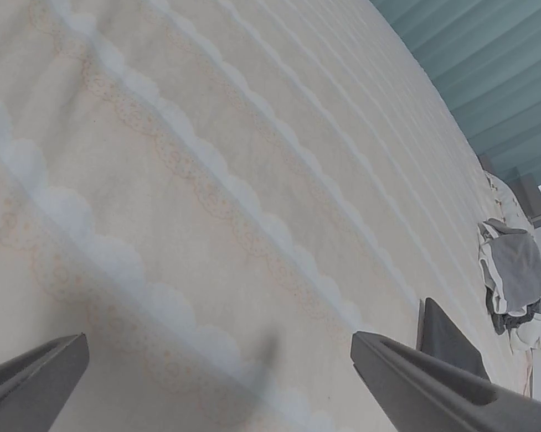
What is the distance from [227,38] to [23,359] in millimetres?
239

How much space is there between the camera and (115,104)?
0.12 m

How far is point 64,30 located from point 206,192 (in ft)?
0.40

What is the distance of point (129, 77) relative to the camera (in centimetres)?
13.2

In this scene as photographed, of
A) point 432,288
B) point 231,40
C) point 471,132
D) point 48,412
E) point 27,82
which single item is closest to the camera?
point 48,412

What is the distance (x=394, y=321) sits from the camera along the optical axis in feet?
0.77

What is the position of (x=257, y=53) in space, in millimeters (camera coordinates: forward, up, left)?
(226, 139, 7)

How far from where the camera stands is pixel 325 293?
7.18 inches

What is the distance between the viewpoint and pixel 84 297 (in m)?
0.09

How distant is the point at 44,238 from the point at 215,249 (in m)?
0.08

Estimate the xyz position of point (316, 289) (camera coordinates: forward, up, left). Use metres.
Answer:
(0.178, -0.046, -0.029)

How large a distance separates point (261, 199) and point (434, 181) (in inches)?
16.45

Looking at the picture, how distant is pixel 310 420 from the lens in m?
0.14

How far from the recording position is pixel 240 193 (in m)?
0.16

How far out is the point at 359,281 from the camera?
214 mm

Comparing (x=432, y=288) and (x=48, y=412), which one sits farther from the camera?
(x=432, y=288)

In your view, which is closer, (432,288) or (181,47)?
(181,47)

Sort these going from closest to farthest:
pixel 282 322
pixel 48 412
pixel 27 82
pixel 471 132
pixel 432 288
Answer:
pixel 48 412, pixel 27 82, pixel 282 322, pixel 432 288, pixel 471 132

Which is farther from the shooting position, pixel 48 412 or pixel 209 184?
pixel 209 184

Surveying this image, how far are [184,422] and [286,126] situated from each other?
0.20 m

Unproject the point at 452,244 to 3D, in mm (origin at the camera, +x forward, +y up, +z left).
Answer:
(429, -47, -291)

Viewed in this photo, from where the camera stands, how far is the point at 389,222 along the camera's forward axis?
0.28 meters

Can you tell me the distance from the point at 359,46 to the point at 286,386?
53.2 cm
